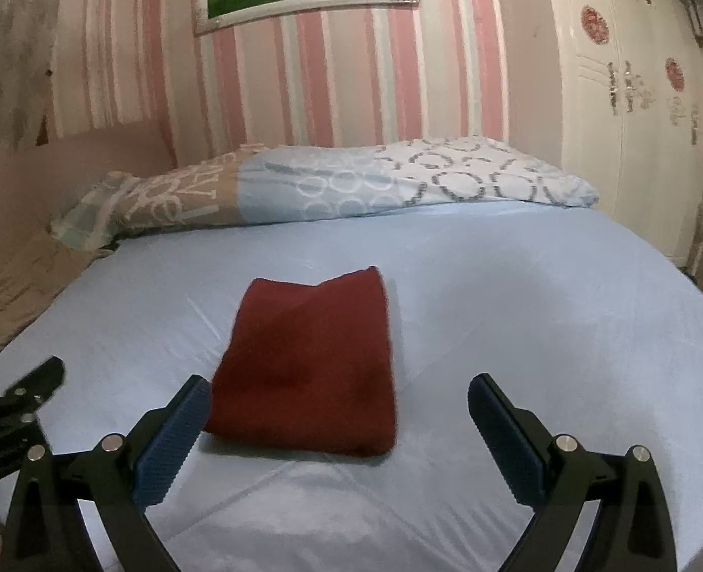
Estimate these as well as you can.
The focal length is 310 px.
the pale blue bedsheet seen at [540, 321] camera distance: 44.2 cm
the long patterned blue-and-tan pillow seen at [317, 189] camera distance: 89.3 cm
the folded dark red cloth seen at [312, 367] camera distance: 32.8 cm
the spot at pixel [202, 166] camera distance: 105.8 cm
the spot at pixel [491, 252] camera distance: 65.7 cm
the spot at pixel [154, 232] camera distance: 100.5 cm
